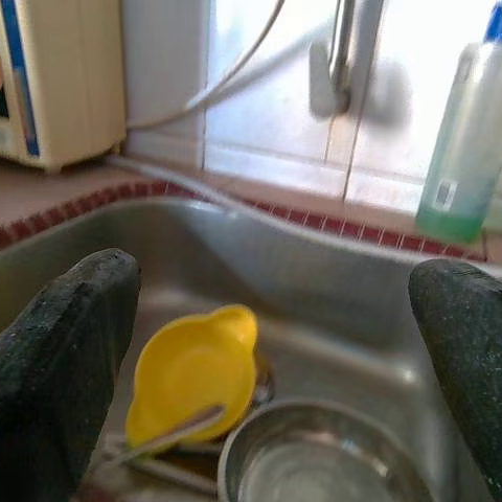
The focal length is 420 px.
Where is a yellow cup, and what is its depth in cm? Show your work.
Position in the image: (188, 371)
Endpoints: (191, 315), (191, 447)
Span in pixels = 447 - 315 = 132 px
Actual span ≈ 11.1 cm
Depth = focal length × actual span / span in pixels = 420 × 11.1 / 132 = 35.3 cm
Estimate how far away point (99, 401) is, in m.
0.075
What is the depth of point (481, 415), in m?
0.073
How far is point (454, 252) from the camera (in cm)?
38.7
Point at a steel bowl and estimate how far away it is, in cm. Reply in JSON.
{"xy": [319, 472], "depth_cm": 33.8}
